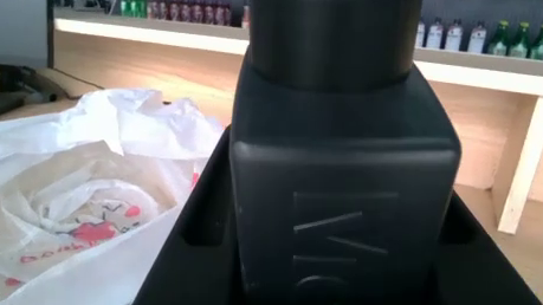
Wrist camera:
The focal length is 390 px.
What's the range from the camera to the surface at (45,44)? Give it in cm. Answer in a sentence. The camera sees the surface at (45,44) at a depth of 59.2 centimetres.
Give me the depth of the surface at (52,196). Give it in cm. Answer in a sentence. In this image, the depth of the surface at (52,196) is roughly 40.8 centimetres.
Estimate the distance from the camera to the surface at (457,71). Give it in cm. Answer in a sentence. The depth of the surface at (457,71) is 38.6 centimetres.
